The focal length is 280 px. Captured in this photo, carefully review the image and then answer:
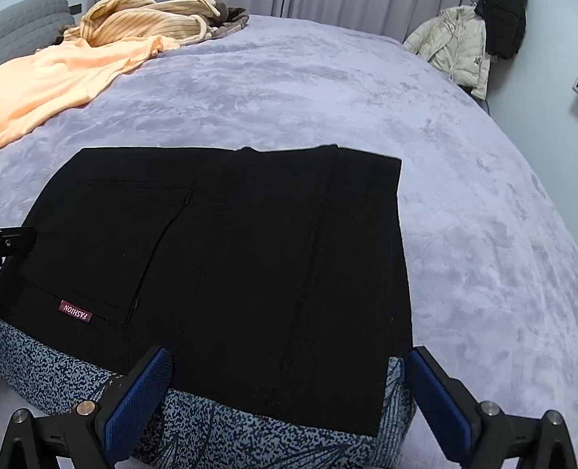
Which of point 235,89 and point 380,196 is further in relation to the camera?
point 235,89

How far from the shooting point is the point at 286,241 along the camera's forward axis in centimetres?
15.6

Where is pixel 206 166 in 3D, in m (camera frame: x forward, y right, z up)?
(0.207, -0.065, 0.055)

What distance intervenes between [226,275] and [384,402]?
0.334ft

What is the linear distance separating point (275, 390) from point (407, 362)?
0.194 feet

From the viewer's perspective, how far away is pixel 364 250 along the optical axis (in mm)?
154

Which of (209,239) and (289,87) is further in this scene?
(289,87)

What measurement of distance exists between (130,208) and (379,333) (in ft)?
0.592

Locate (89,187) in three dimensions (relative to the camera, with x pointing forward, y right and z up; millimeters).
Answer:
(188, -170, 46)

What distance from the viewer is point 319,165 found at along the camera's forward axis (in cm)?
19.9

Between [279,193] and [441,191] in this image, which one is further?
[441,191]

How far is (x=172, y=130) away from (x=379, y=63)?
59.5cm

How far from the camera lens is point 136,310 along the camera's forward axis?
0.129 m

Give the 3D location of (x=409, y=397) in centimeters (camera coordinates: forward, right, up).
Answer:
(9.9, 5.5, -7.1)

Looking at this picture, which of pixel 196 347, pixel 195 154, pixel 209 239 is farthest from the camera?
pixel 195 154

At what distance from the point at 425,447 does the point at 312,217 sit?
15.4 cm

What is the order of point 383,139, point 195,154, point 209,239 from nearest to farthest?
point 209,239, point 195,154, point 383,139

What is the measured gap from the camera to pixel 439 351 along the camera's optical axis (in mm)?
145

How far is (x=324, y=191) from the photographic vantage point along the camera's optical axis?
0.182m

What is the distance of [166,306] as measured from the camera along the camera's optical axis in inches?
5.17

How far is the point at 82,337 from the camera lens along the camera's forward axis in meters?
0.113

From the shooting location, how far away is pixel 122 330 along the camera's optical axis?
0.120m

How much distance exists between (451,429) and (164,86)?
0.468 m
